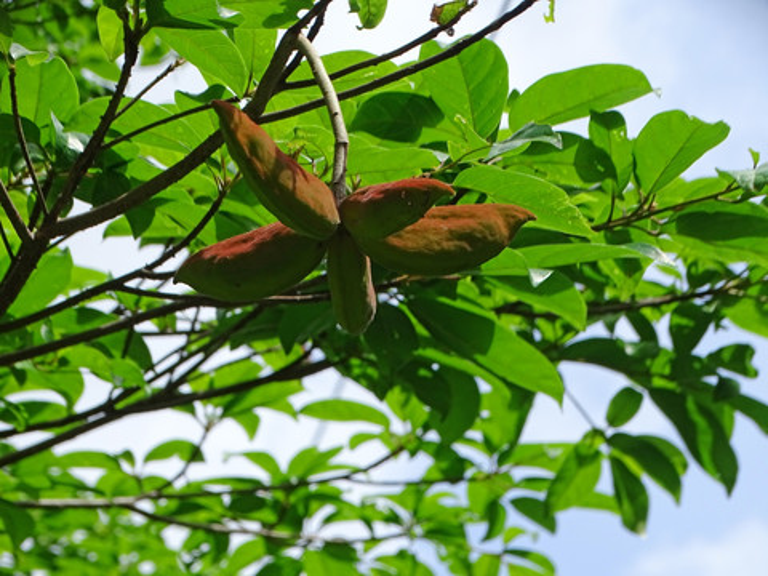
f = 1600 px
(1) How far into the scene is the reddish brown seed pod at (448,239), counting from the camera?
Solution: From where the picture was taken, the reddish brown seed pod at (448,239) is about 30.9 inches away.
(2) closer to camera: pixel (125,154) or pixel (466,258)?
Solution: In the comparison between pixel (125,154) and pixel (466,258), the closer to the camera is pixel (466,258).
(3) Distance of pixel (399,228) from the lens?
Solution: The z-distance from the camera to pixel (399,228) is 30.3 inches.
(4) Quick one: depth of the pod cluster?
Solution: The pod cluster sits 31.1 inches from the camera.
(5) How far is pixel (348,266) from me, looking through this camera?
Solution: In this image, the depth of pixel (348,266) is roughly 31.3 inches.
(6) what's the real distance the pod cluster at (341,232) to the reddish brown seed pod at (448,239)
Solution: The real-world distance between the pod cluster at (341,232) and the reddish brown seed pod at (448,239) is approximately 2.1 inches.
